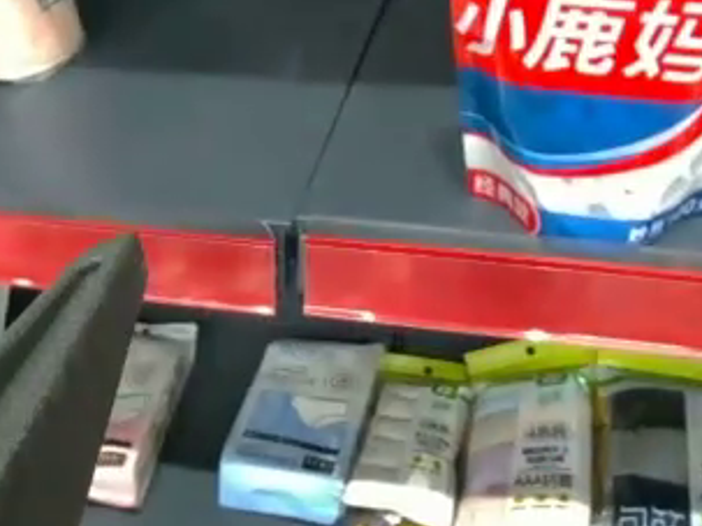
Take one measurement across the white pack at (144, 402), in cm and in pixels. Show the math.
Actual size ≈ 19.5 cm
Opposite edges: (111, 503), (170, 325)
Apparent size = √((170 - 111)² + (503 - 325)²) = 188 px
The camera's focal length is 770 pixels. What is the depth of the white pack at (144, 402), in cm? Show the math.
Depth = focal length × actual size / apparent size = 770 × 19.5 / 188 = 79.9 cm
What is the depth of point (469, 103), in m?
0.332
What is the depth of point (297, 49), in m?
0.493
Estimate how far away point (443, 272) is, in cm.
34.7
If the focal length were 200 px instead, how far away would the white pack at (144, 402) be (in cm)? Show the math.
Depth = focal length × actual size / apparent size = 200 × 19.5 / 188 = 20.7 cm
